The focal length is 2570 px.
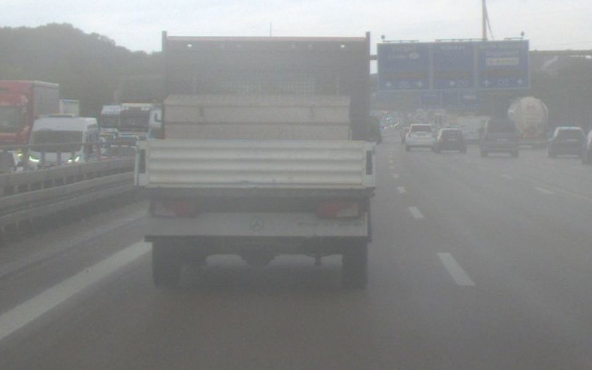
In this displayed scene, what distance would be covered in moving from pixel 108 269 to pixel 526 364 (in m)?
10.3

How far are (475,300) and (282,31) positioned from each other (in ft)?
12.0

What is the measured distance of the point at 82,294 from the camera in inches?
856

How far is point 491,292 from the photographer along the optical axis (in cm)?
2219

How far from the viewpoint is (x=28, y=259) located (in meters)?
25.7

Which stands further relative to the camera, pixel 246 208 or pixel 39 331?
pixel 246 208

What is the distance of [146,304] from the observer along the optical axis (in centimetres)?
2097

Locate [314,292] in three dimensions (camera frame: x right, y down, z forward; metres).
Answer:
(0.16, 0.91, 22.10)

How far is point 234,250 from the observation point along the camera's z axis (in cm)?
2118

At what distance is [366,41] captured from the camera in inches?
921

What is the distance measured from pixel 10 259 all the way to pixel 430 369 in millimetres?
10949

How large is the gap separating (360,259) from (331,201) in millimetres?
526

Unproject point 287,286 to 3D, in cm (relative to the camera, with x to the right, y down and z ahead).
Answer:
(-7, 82, 2094)

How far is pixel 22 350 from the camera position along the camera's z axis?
16.6m

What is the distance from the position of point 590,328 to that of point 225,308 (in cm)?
304

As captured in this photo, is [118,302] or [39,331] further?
[118,302]

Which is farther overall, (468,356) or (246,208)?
(246,208)

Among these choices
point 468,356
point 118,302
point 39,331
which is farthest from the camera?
point 118,302

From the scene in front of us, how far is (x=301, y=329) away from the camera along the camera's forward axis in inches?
723

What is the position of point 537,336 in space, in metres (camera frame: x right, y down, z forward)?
(1.66, 1.03, 17.70)

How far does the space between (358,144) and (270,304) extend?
58.3 inches

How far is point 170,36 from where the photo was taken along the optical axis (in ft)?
76.1

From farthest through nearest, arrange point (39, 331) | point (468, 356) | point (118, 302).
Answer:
1. point (118, 302)
2. point (39, 331)
3. point (468, 356)
